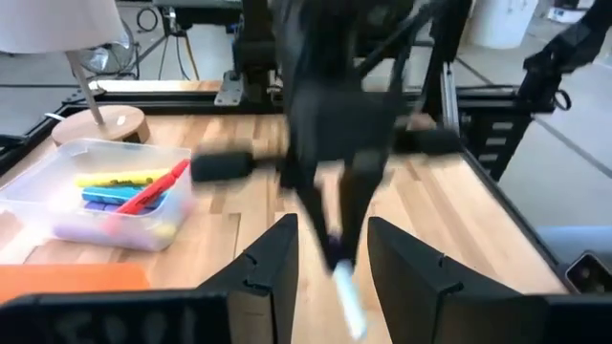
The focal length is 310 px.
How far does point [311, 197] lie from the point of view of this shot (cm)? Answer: approx. 20.9 centimetres
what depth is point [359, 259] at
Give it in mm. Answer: approx. 357 millimetres
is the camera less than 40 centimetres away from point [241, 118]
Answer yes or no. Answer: no
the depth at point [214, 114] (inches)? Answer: approx. 24.6 inches
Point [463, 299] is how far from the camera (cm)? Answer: approx. 5.4 centimetres
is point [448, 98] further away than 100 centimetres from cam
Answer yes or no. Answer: no
